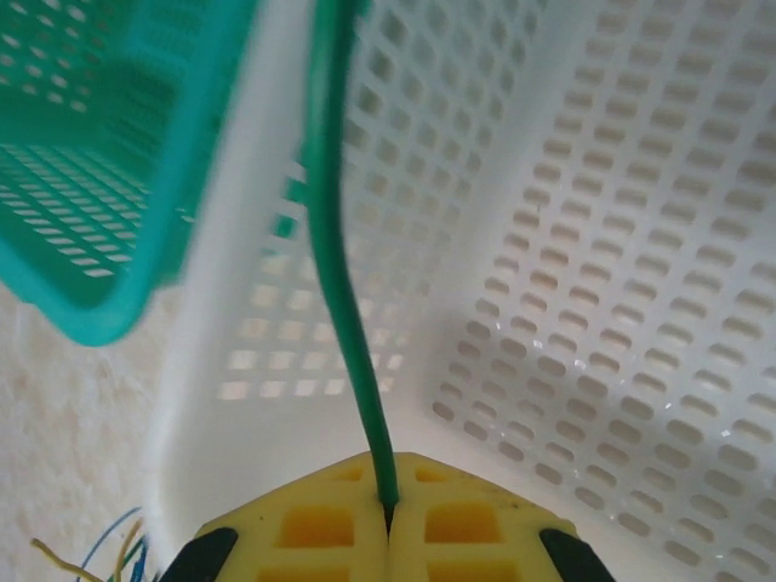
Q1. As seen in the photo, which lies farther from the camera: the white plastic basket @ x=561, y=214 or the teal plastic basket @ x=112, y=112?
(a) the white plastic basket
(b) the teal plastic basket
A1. (b) the teal plastic basket

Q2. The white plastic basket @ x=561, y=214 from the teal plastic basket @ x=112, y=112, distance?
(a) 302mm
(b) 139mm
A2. (a) 302mm

